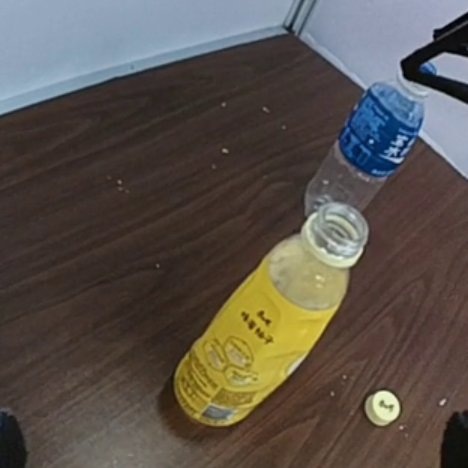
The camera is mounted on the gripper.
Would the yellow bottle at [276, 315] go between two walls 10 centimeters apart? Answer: yes
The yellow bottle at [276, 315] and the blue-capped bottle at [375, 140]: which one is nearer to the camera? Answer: the yellow bottle
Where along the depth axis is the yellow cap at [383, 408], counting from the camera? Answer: approximately 40.0 centimeters
